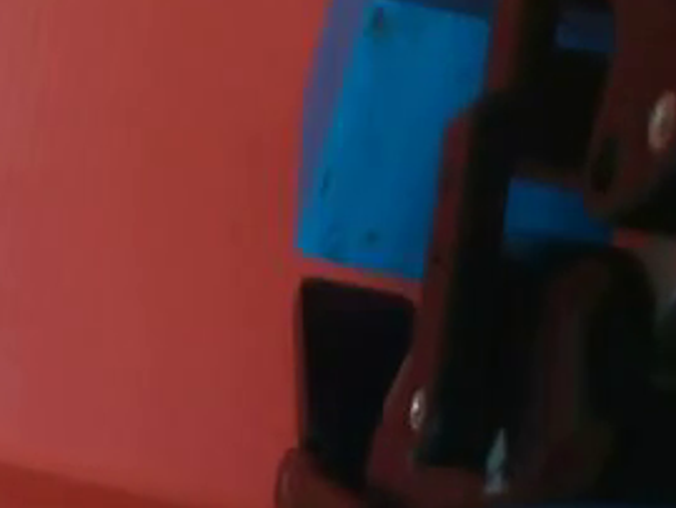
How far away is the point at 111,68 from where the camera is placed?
288mm

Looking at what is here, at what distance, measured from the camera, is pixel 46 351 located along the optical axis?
33.1cm

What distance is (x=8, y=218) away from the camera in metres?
0.310

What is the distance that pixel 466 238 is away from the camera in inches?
7.13

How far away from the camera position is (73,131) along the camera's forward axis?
0.296 m

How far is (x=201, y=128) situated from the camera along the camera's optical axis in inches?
11.63

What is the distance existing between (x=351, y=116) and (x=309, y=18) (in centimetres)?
5.6

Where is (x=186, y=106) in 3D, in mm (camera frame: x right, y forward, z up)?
(-29, 292, 29)

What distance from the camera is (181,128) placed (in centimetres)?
29.6

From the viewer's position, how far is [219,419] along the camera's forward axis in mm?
342

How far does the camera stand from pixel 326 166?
23.6cm

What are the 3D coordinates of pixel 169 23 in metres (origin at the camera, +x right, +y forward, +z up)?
(-0.031, 0.281, 0.043)

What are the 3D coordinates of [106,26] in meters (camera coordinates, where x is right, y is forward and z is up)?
(-0.043, 0.282, 0.043)

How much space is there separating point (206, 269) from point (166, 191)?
0.068ft

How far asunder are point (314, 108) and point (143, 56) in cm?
4.4
